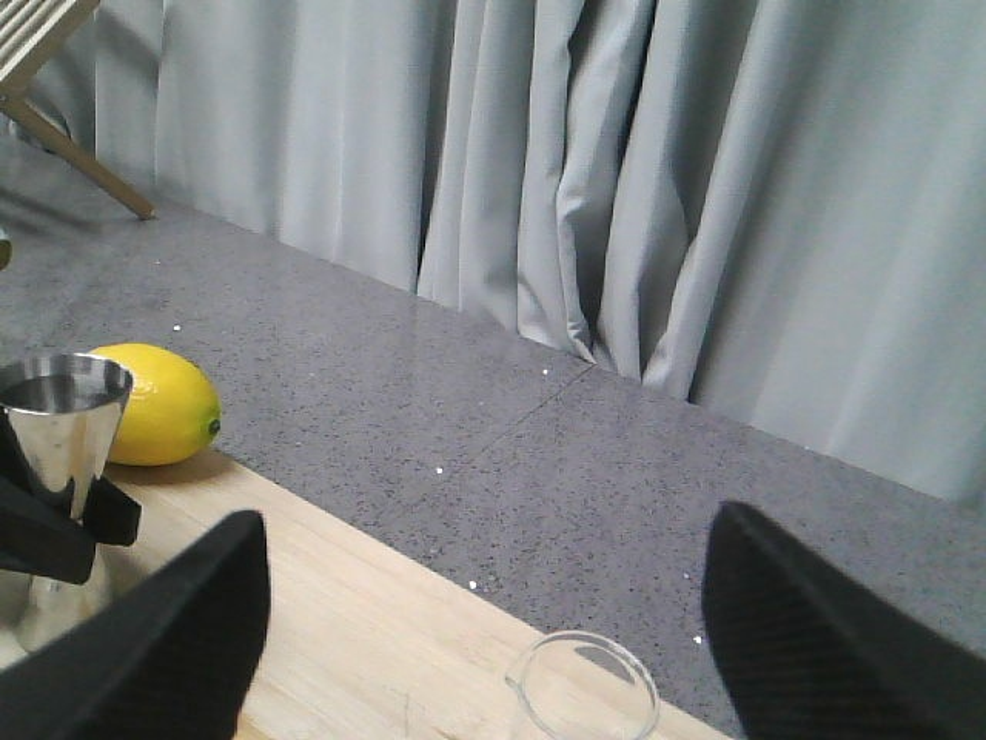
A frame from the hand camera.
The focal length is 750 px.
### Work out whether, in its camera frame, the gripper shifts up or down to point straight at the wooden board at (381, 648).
down

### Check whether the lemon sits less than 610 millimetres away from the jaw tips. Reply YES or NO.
YES

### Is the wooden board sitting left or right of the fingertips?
left

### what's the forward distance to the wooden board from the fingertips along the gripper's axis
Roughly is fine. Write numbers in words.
one hundred sixty-nine millimetres

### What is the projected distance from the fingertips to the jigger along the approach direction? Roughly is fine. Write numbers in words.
one hundred sixty-four millimetres

